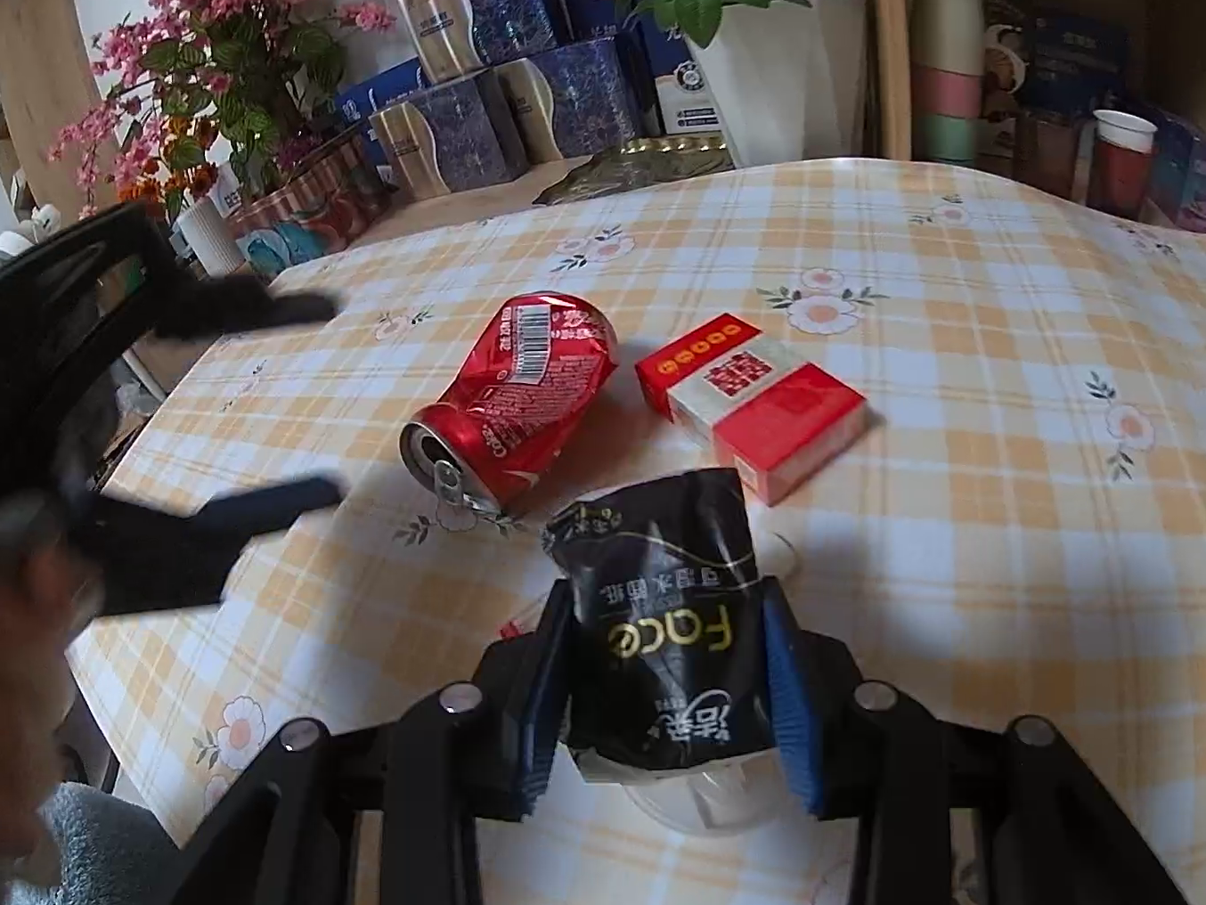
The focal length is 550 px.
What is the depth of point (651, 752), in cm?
9.6
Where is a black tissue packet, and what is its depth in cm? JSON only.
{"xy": [663, 602], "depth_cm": 10.6}
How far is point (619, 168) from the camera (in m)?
0.583
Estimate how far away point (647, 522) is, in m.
0.115
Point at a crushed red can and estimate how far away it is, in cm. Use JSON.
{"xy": [516, 406], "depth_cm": 20.7}
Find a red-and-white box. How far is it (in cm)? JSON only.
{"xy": [756, 406], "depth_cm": 21.3}
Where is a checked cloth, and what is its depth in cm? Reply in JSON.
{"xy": [1023, 513], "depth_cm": 18.2}
